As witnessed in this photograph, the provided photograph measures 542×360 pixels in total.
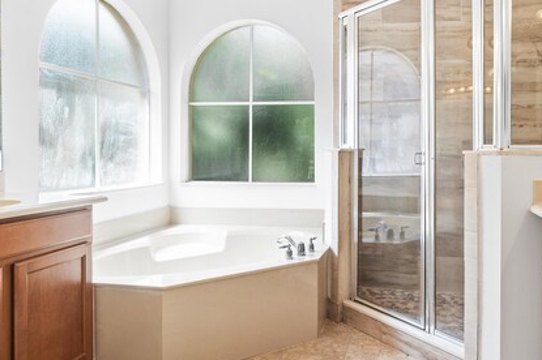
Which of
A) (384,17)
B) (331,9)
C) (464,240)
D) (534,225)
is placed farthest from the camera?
(331,9)

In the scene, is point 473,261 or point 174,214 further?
point 174,214

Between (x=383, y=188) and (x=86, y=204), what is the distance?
1.74 meters

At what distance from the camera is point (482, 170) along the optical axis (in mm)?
1984

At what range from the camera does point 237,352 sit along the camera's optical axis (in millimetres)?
2505

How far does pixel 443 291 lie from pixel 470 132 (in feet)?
3.01

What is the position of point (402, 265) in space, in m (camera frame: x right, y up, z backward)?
(0.84, -0.54, -2.79)

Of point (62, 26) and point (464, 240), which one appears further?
point (62, 26)

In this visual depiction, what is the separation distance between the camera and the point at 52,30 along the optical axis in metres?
2.91

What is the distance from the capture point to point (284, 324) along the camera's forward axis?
8.69 feet

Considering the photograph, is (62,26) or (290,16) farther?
(290,16)

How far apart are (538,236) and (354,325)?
1.39m

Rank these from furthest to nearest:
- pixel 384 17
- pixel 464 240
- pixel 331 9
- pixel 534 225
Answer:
pixel 331 9 > pixel 384 17 > pixel 464 240 > pixel 534 225

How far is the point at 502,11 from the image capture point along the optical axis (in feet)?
6.41

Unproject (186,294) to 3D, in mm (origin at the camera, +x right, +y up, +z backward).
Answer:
(-415, -569, -2345)

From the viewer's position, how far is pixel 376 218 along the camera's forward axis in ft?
9.71

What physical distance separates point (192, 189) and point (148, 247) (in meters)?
0.81

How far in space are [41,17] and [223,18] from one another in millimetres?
1483

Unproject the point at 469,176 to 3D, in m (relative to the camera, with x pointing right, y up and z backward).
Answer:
(0.95, 0.01, -2.06)

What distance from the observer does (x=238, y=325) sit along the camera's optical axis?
2.51m

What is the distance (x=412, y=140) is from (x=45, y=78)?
226 cm

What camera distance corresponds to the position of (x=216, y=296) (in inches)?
95.8

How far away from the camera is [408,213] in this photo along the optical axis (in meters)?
2.73
